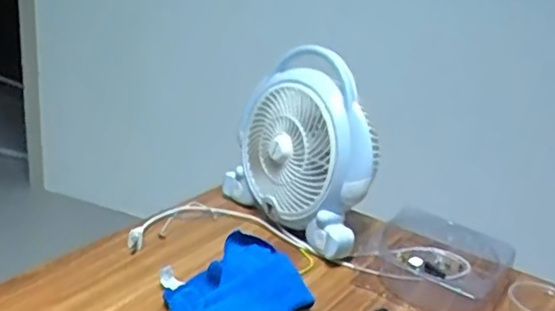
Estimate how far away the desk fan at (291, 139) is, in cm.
87.7
